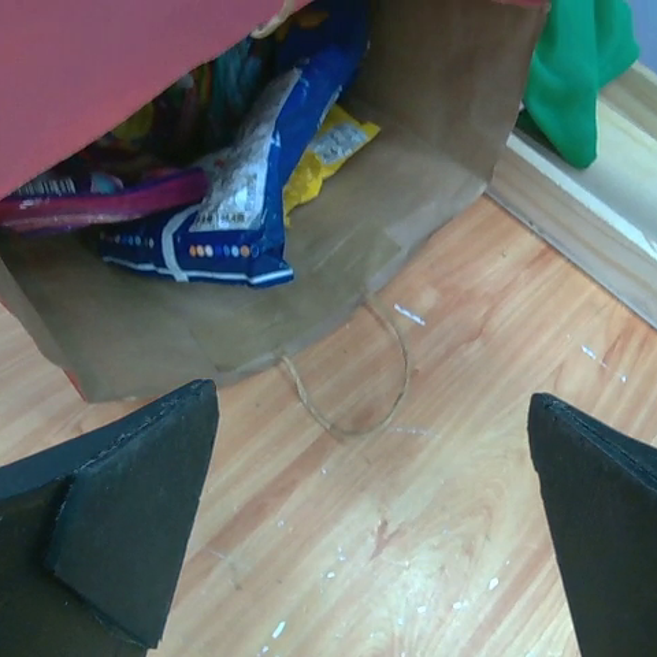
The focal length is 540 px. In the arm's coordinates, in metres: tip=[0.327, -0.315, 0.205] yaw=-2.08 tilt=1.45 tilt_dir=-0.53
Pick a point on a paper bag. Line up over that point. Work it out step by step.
Paper bag: at (445, 67)
Spot straight below the gripper: (316, 541)
Error right in the picture ≈ 0.055 m
Error up in the picture ≈ 0.285 m
Picture right, in the arm's axes = (cos(yaw), sin(yaw)) = (cos(-2.08), sin(-2.08)) = (-0.487, -0.873)
Picture up, in the arm's axes = (-sin(yaw), cos(yaw)) = (0.873, -0.487)
Move = error right × picture right + error up × picture up = 0.055 × (-0.487, -0.873) + 0.285 × (0.873, -0.487) = (0.222, -0.187) m
Target = tip + move = (0.327, -0.315) + (0.222, -0.187) = (0.549, -0.502) m
Distance to move = √(0.222² + (-0.187)²) = 0.290 m
Lined up to begin with (within 0.02 m)? 0.290 ≥ 0.02, so no
